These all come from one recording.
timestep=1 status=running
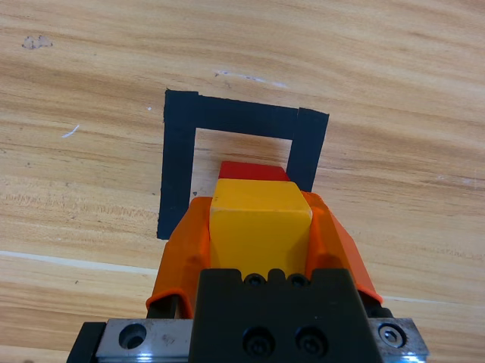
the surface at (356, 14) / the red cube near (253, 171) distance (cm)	10.8
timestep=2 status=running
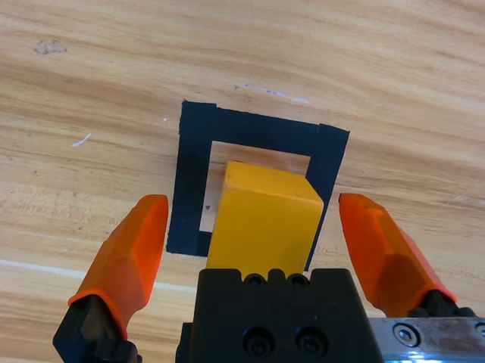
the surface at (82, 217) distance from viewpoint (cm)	19.7
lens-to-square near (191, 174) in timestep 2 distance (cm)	18.9
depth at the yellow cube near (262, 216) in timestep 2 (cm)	11.1
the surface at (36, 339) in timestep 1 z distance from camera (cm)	24.3
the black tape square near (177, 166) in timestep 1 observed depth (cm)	19.7
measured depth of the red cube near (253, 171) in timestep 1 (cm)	18.1
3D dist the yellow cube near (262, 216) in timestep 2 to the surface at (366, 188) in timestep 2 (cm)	11.1
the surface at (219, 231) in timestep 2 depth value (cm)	11.3
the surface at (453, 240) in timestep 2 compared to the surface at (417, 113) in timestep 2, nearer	surface at (417, 113) in timestep 2
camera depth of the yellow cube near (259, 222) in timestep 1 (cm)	11.2
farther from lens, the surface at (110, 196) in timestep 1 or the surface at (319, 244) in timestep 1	surface at (110, 196) in timestep 1
